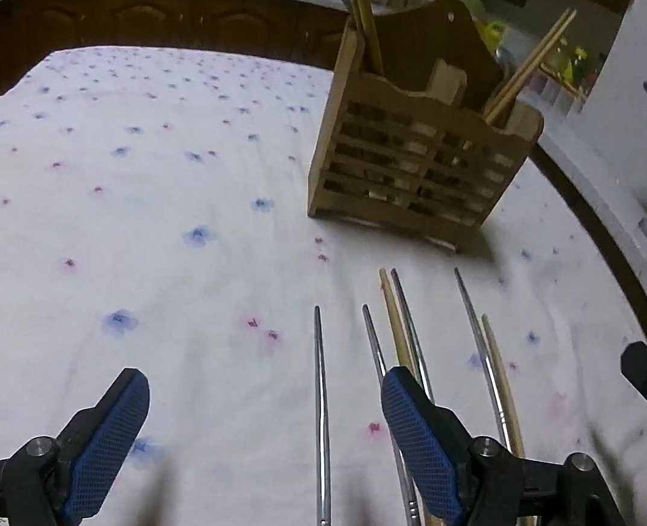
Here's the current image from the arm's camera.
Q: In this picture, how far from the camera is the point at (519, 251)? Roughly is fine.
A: 341 mm
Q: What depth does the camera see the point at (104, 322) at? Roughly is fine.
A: 170 mm
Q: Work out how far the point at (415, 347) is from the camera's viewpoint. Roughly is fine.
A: 223 mm
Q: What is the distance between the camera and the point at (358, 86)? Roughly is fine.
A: 206 mm
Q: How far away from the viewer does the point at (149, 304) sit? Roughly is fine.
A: 187 mm
